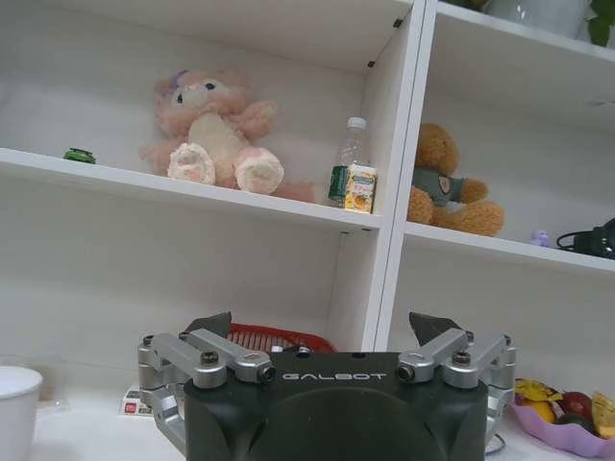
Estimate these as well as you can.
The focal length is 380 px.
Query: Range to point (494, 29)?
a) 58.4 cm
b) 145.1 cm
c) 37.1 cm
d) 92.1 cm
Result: a
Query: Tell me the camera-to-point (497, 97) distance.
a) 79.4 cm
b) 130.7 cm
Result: a
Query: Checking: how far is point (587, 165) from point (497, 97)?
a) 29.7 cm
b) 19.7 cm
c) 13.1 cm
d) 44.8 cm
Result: a
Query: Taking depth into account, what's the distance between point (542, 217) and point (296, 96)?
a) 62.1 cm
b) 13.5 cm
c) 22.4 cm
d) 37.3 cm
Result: a
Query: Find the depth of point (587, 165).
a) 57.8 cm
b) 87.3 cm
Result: b
